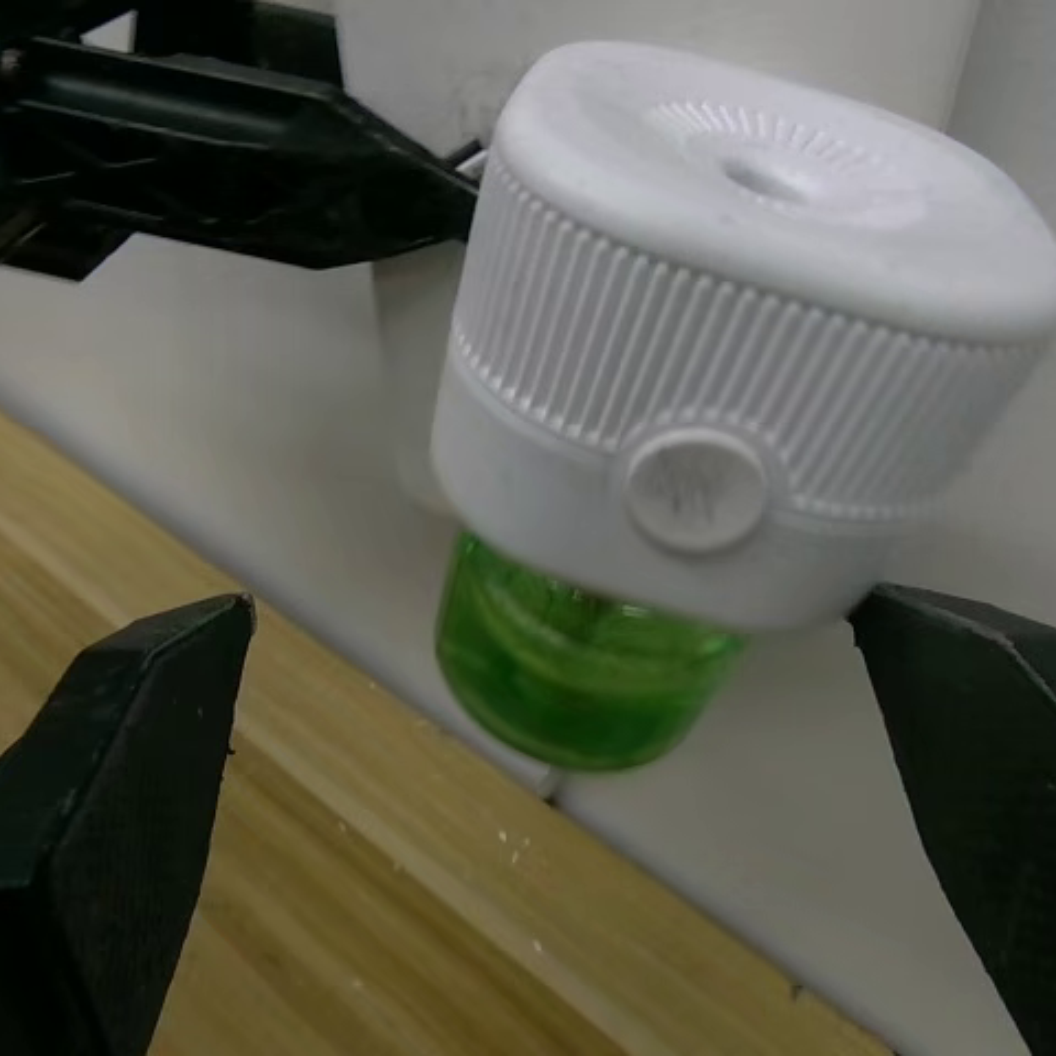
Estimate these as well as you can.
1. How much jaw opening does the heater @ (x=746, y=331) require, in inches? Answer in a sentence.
The heater @ (x=746, y=331) has a width of 2.0 in.
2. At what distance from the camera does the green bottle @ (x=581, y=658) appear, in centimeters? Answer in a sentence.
The depth of the green bottle @ (x=581, y=658) is 11.4 cm.
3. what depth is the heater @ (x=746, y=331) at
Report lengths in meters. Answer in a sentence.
The heater @ (x=746, y=331) is at a depth of 0.071 m.
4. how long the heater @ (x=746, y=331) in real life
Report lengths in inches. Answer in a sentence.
The object referred to as the heater @ (x=746, y=331) is roughly 3.6 in long.
